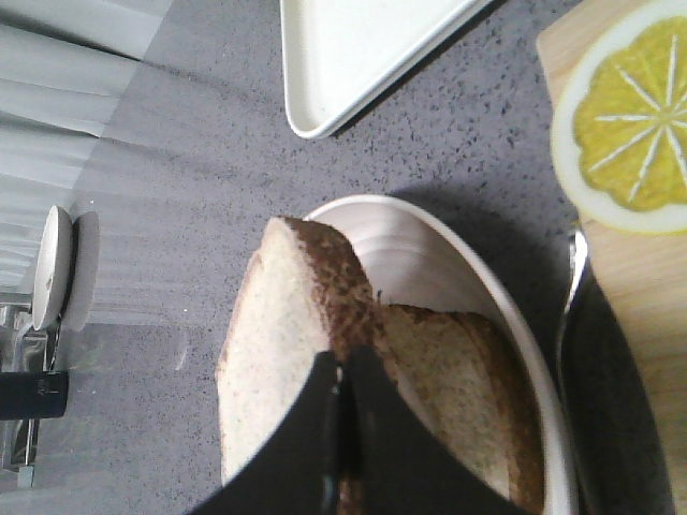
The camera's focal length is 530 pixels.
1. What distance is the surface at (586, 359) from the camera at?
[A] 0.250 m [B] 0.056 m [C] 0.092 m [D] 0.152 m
D
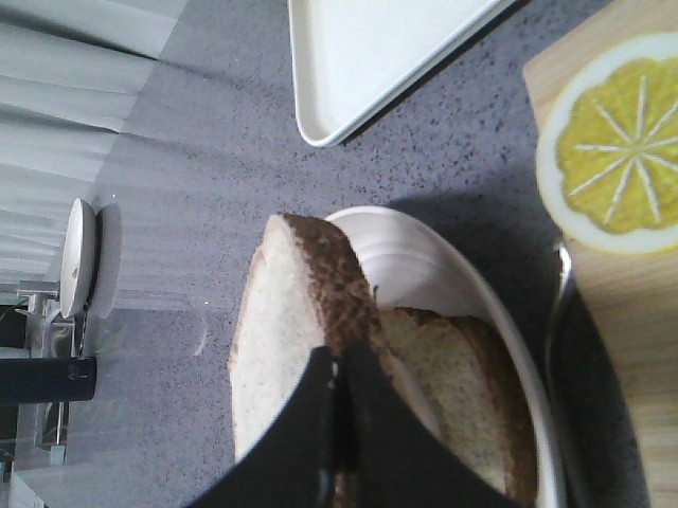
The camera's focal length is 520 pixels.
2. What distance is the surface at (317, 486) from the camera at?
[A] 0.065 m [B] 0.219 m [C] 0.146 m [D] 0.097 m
A
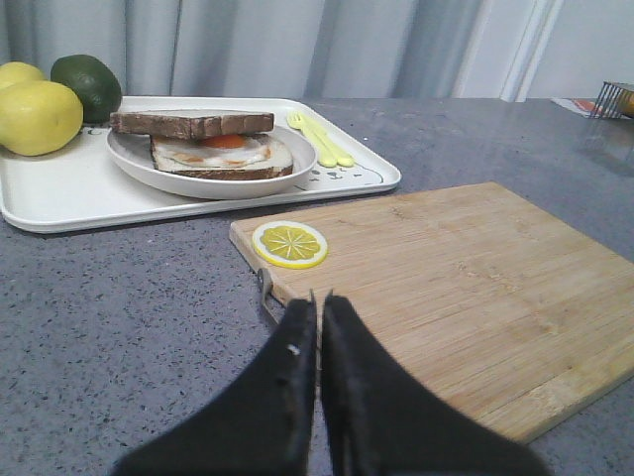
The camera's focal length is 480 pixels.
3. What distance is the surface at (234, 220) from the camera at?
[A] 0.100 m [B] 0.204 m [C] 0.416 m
C
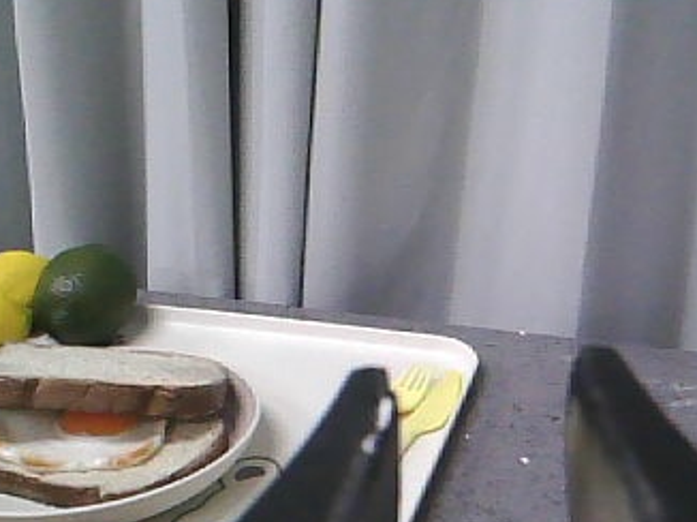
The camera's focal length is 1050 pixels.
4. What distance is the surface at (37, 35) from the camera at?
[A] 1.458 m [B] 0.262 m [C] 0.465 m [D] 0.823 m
D
